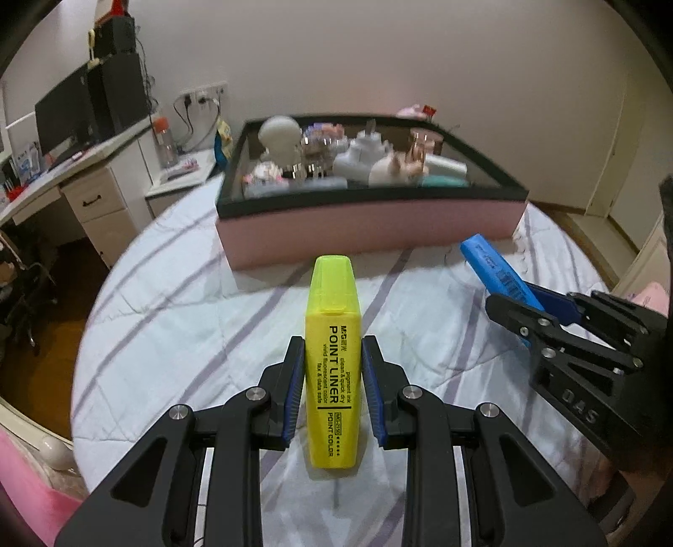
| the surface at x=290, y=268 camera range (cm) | 19.3 |
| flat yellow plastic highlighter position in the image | x=333, y=358 |
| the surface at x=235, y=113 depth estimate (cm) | 101.3 |
